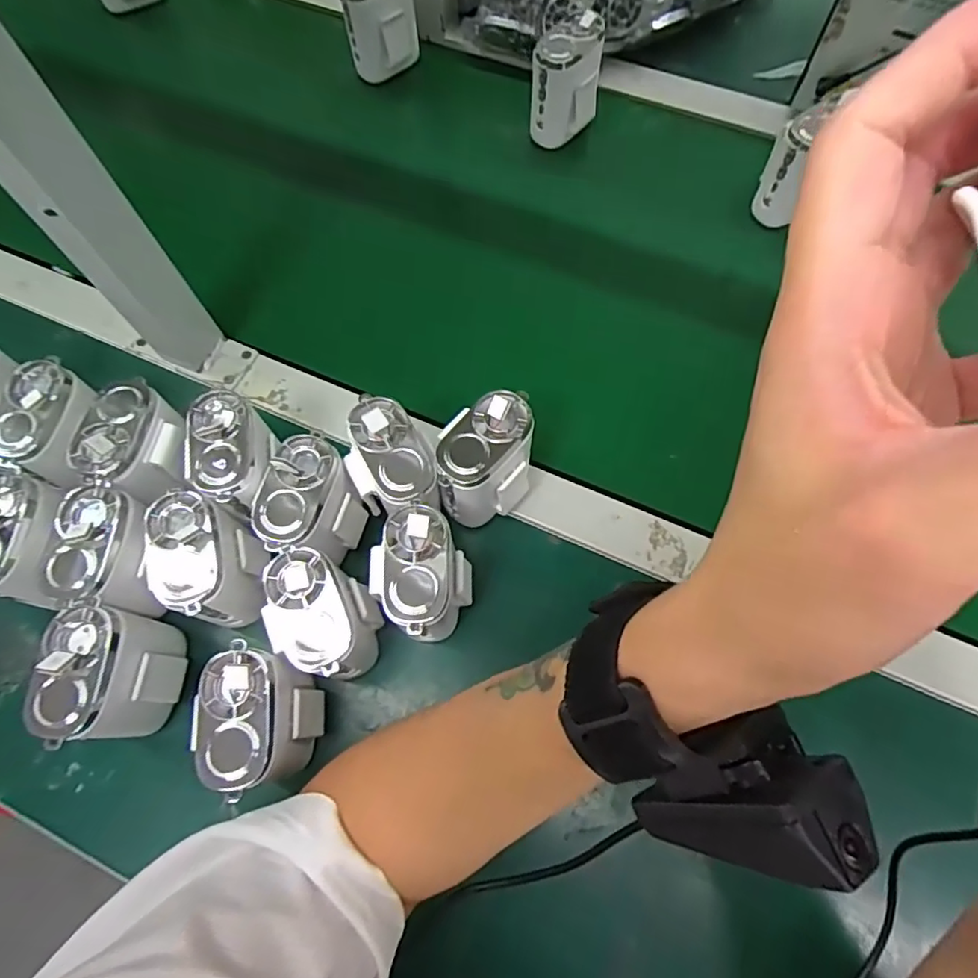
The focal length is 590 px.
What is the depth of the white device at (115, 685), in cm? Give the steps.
Edge pixels: (29, 678), (185, 677)
Actual size ≈ 8.9 cm
Size in the image = √((185 − 29)² + (678 − 677)²) = 156 px
Distance from the camera = focal length × actual size / size in the image = 590 × 8.9 / 156 = 33.7 cm
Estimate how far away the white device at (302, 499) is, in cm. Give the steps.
Edge pixels: (312, 434), (313, 549)
Actual size ≈ 7.3 cm
Size in the image = √((313 − 312)² + (549 − 434)²) = 115 px
Distance from the camera = focal length × actual size / size in the image = 590 × 7.3 / 115 = 37.5 cm
